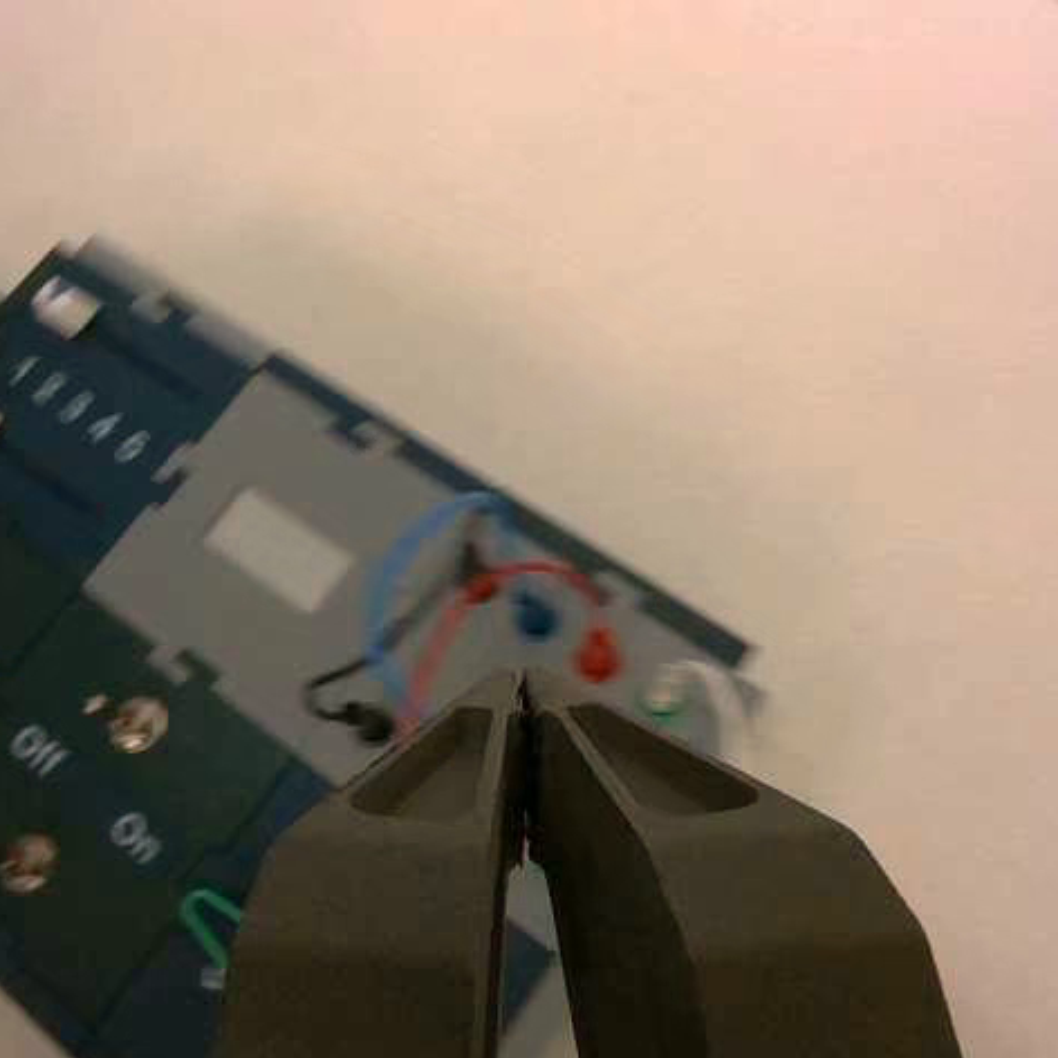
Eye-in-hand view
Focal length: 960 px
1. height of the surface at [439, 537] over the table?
It's 3.4 inches up.
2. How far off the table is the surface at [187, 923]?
It's 3.4 inches up.
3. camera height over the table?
The camera is at 15.1 inches.
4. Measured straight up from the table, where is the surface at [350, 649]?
Its height is 3.4 inches.
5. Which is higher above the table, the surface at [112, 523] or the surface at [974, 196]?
It's the surface at [112, 523].
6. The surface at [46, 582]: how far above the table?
Its height is 3.4 inches.
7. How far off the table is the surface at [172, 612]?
Its height is 3.4 inches.
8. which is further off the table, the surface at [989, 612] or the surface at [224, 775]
The surface at [224, 775] is higher.
